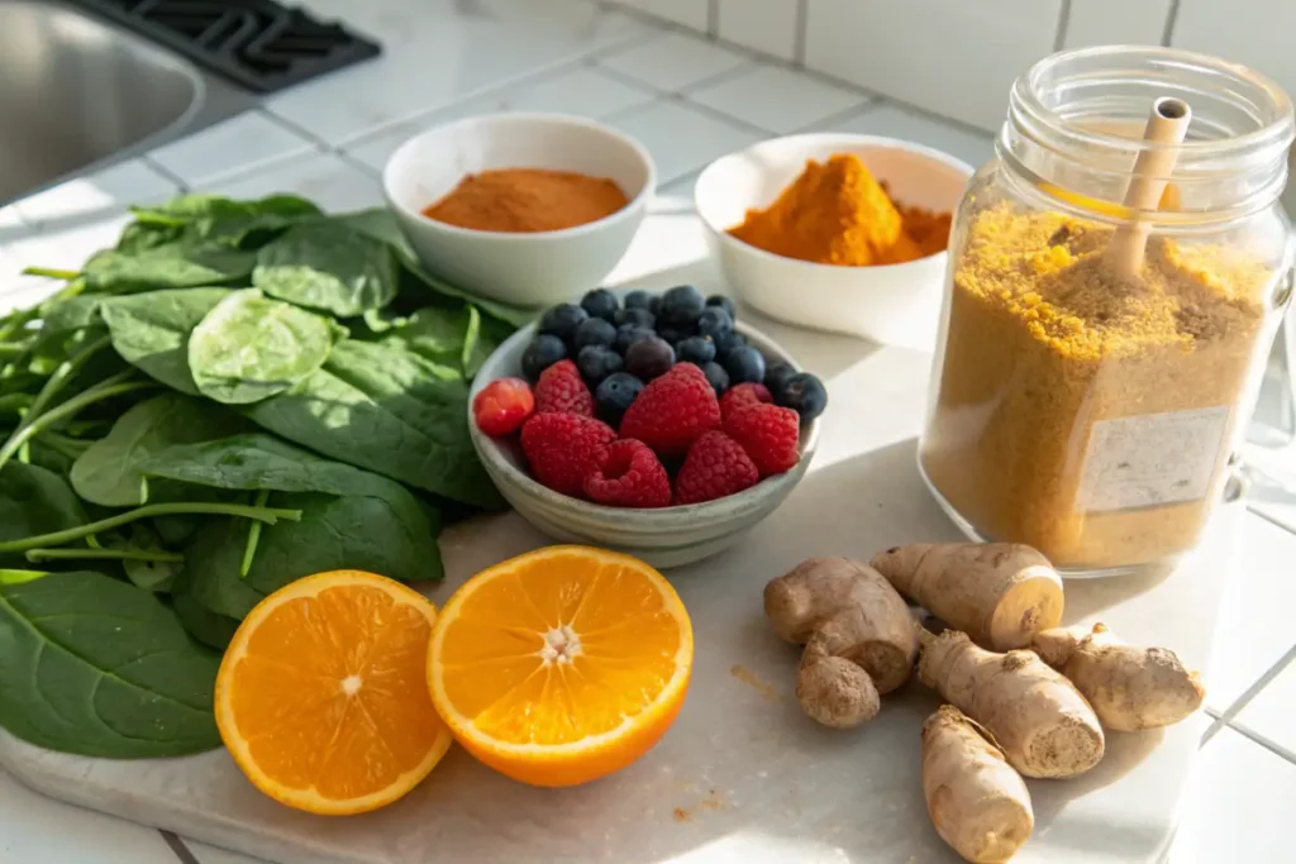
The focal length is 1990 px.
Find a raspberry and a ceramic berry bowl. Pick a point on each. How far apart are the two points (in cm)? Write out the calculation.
Raspberry: at (672, 411), depth ≈ 58.1 cm
Ceramic berry bowl: at (644, 424), depth ≈ 58.4 cm
Gap across the image ≈ 0.9 cm
Depth gap = 58.4 - 58.1 = 0.3 cm
Total distance = √(gap across the image² + depth gap²) = √(0.9² + 0.3²) = 0.9 cm
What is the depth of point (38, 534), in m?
0.595
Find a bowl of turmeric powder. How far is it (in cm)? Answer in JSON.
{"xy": [838, 232], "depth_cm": 67.8}
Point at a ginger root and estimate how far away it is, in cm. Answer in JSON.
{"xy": [978, 588], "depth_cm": 56.0}
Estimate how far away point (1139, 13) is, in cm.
78.0
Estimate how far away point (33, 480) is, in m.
0.599
